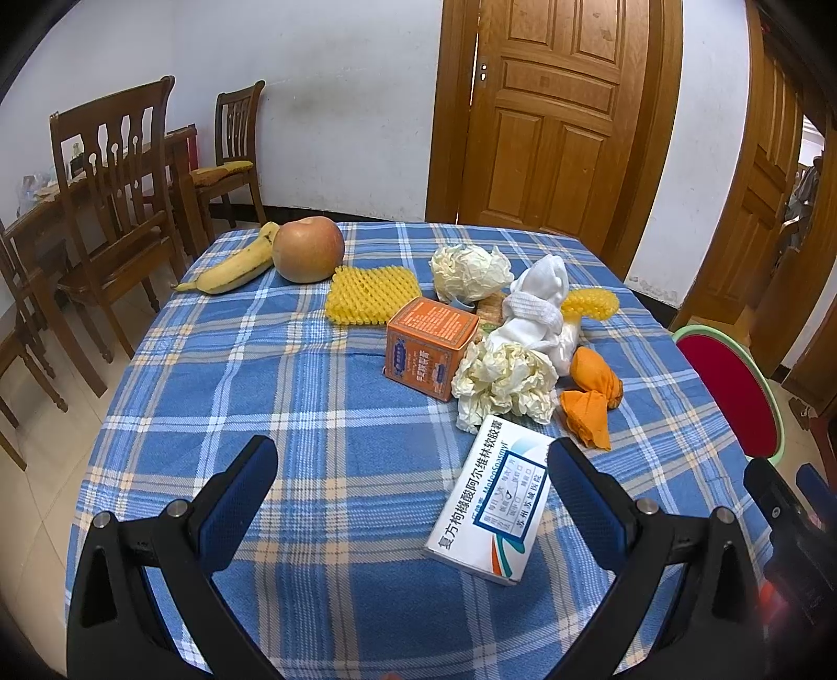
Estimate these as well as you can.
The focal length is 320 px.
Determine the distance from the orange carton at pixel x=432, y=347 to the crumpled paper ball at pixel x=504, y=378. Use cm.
~4.5 cm

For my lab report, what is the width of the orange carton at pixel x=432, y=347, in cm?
~4.9 cm

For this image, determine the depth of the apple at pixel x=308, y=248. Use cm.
~26.7 cm

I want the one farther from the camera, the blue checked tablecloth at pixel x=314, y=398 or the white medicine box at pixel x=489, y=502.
the blue checked tablecloth

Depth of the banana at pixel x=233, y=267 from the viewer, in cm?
~27.6 cm

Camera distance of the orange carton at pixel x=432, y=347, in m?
~0.187 m

